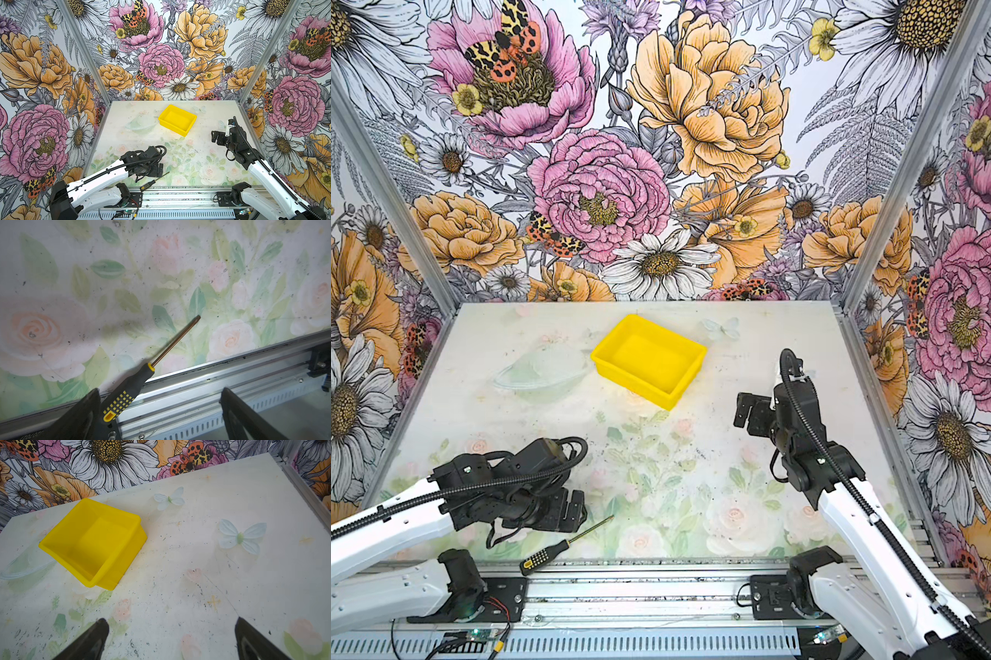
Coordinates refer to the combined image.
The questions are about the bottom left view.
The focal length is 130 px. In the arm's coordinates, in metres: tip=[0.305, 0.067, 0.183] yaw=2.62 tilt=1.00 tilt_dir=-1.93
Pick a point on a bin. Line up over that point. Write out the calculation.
Bin: pixel (119, 567)
Going straight down, the gripper lands at: (191, 626)
Offset right in the picture ~ -0.155 m
Offset up in the picture ~ 0.116 m
Picture right, in the arm's axes = (cos(yaw), sin(yaw)) = (cos(2.62), sin(2.62)) = (-0.867, 0.498)
Picture up, in the arm's axes = (-sin(yaw), cos(yaw)) = (-0.498, -0.867)
Move = offset right * picture right + offset up * picture up = -0.155 * (-0.867, 0.498) + 0.116 * (-0.498, -0.867) = (0.077, -0.178) m
Goal = tip + move = (0.305, 0.067) + (0.077, -0.178) = (0.382, -0.111) m
Length of the move = sqrt(0.077**2 + (-0.178)**2) = 0.194 m
Already lined up (within 0.02 m)? 0.194 >= 0.02, so no
